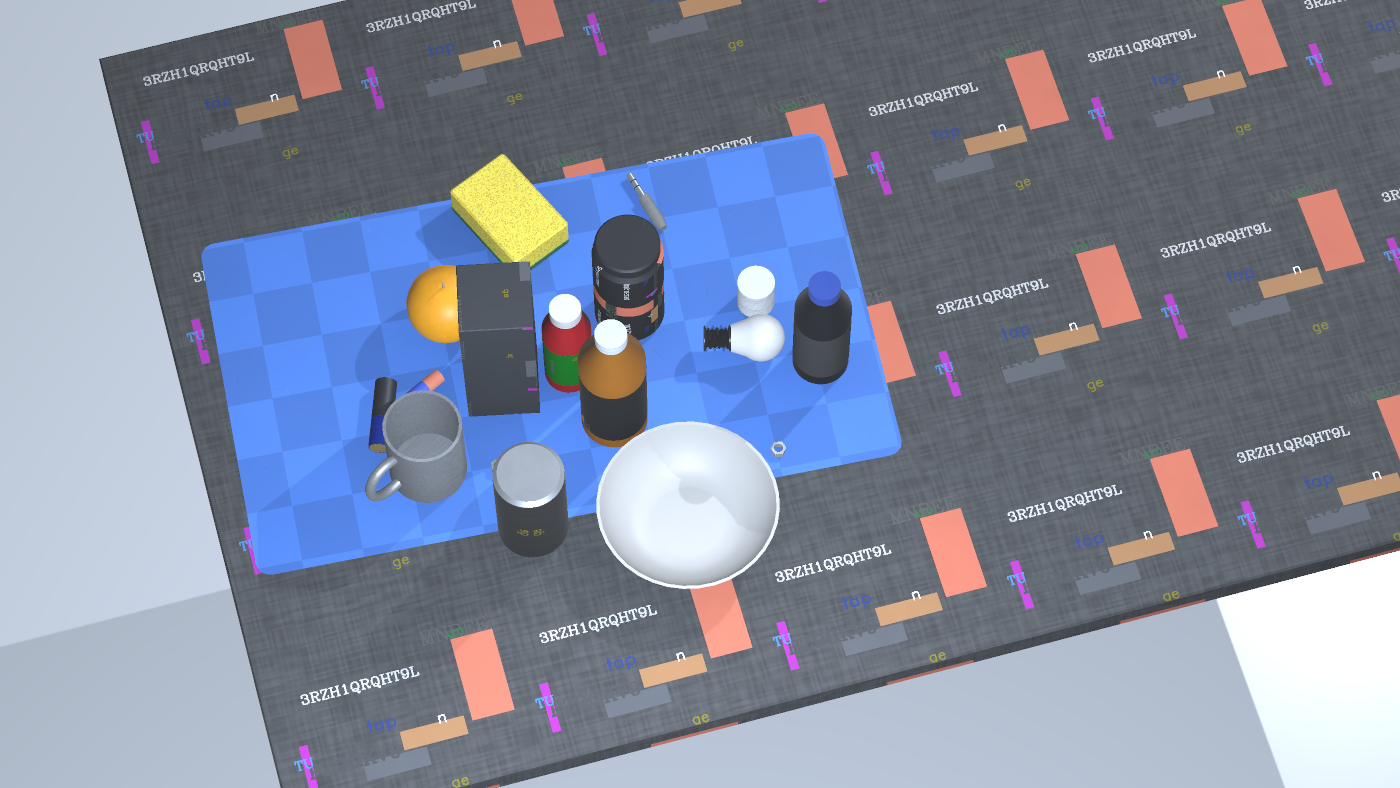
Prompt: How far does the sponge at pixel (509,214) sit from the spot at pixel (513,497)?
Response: 1.1 ft

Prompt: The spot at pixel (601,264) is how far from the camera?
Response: 12.3 ft

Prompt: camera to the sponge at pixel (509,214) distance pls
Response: 12.8 ft

